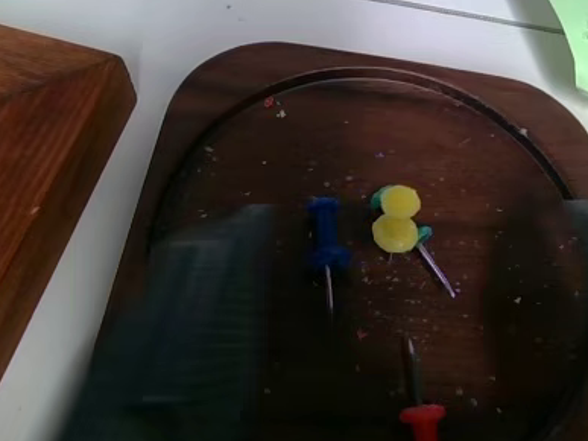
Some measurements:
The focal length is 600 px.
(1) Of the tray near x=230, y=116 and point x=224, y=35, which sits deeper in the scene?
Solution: point x=224, y=35
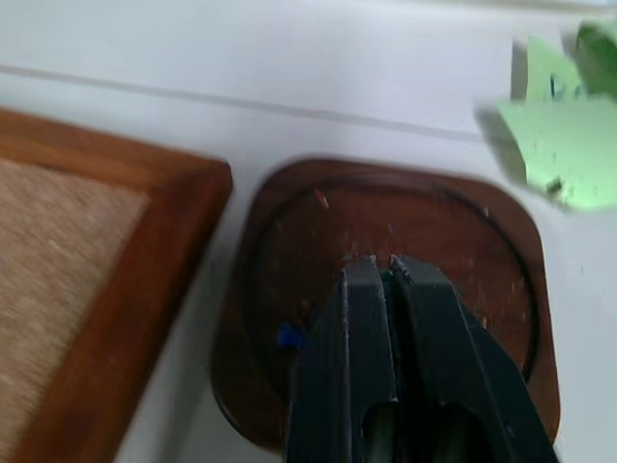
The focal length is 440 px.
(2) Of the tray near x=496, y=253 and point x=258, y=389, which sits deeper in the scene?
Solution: the tray near x=496, y=253
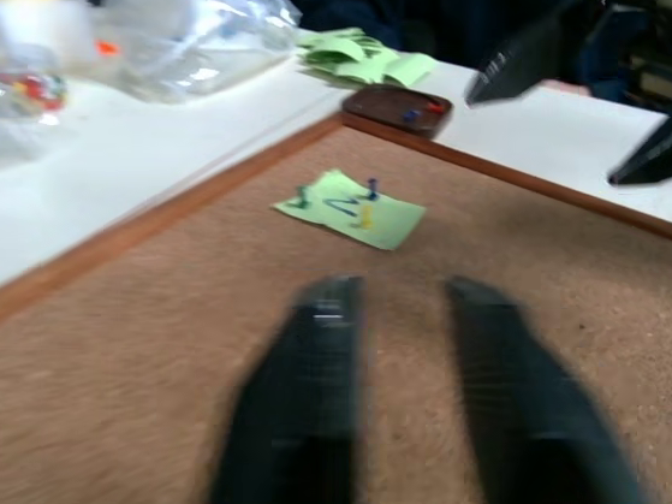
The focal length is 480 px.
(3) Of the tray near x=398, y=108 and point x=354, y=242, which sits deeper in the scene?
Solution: the tray near x=398, y=108
